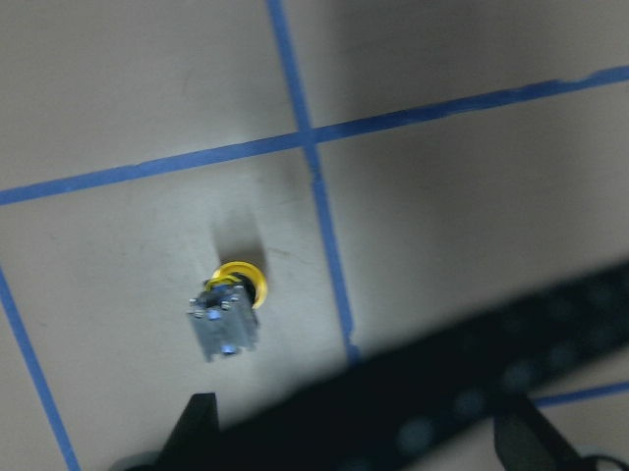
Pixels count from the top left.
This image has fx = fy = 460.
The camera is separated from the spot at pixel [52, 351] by 0.35 meters.
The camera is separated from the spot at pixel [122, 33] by 0.29 meters.
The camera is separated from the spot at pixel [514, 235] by 0.33 meters.
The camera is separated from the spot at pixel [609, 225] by 0.33 meters.
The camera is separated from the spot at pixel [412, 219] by 0.33 meters.
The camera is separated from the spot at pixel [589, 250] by 0.34 meters.
